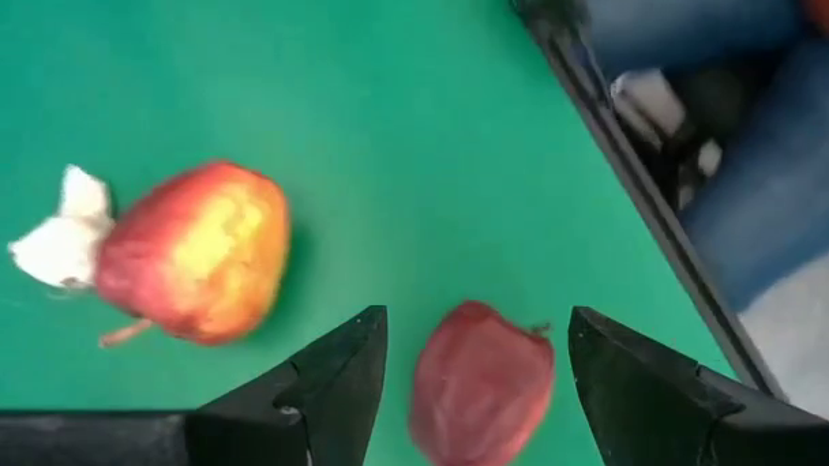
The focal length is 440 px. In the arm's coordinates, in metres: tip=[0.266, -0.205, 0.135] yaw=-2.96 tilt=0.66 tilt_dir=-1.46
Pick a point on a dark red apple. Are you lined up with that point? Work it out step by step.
Dark red apple: pixel (480, 389)
Going straight down, the gripper lands at: (454, 354)
Error right in the picture ≈ 0.012 m
Error up in the picture ≈ -0.014 m
Picture right, in the arm's axes = (cos(yaw), sin(yaw)) = (cos(-2.96), sin(-2.96)) = (-0.984, -0.181)
Picture up, in the arm's axes = (-sin(yaw), cos(yaw)) = (0.181, -0.984)
Move = error right × picture right + error up × picture up = 0.012 × (-0.984, -0.181) + (-0.014) × (0.181, -0.984) = (-0.014, 0.012) m
New position = tip + move = (0.266, -0.205) + (-0.014, 0.012) = (0.252, -0.193) m
Length of the move = √((-0.014)² + 0.012²) = 0.018 m
Lined up (within 0.02 m)? 0.018 < 0.02, so yes
